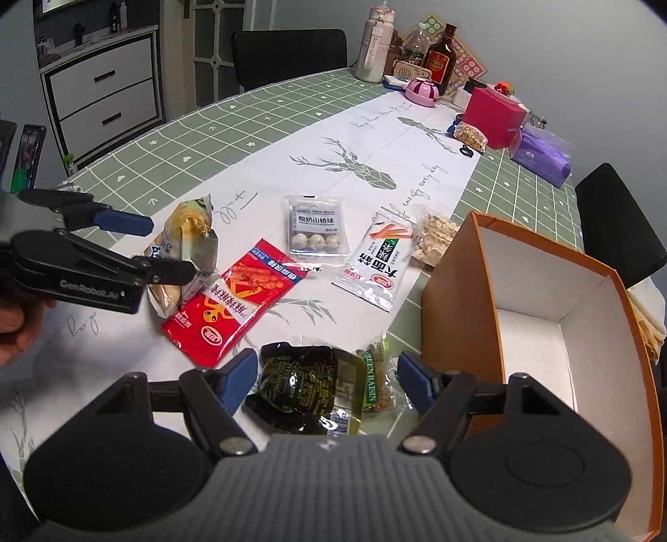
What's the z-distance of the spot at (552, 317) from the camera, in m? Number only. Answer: 0.323
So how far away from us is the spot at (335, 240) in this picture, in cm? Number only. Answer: 33.1
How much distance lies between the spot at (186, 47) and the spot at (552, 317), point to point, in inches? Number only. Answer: 85.1
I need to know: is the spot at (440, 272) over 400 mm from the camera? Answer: no
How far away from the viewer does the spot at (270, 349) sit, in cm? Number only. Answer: 23.0
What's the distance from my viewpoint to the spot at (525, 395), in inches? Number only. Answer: 2.9
